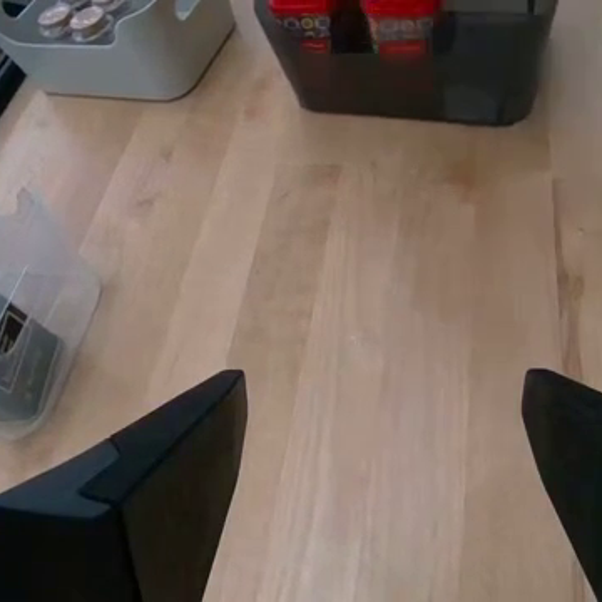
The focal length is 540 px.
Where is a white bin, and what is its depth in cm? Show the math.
Location: (146, 64)
Edge pixels: (4, 50), (218, 50)
Apparent span = 218 − 4 = 214 px
Actual span ≈ 18.7 cm
Distance from the camera = focal length × actual span / apparent span = 540 × 18.7 / 214 = 47.2 cm
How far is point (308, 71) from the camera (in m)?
0.381
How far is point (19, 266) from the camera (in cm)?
30.2
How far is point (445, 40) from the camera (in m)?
0.332
